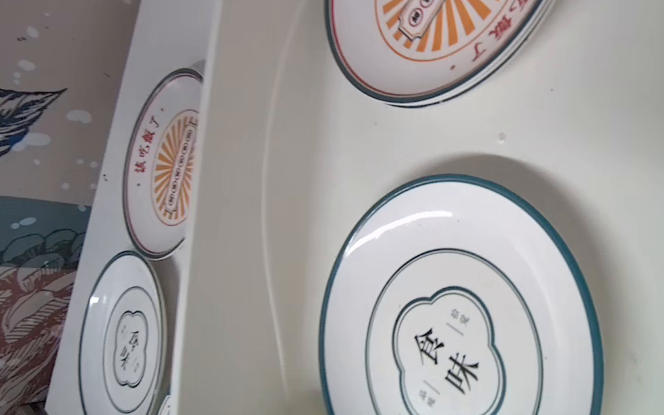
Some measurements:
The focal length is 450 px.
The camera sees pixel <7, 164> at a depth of 0.68 m.
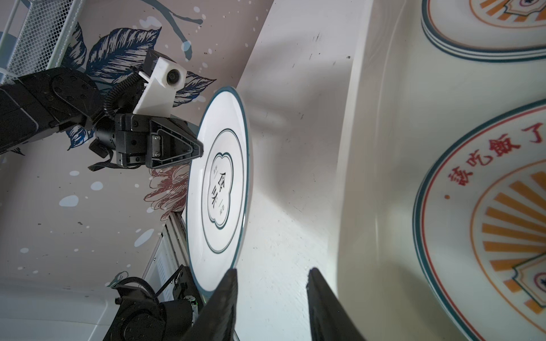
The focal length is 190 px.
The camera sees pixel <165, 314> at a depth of 0.33 m.
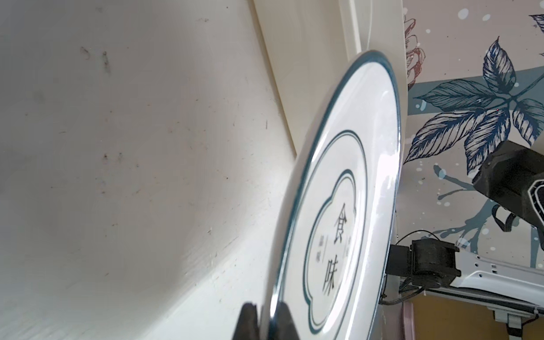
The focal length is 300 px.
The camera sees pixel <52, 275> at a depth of 0.13 m.
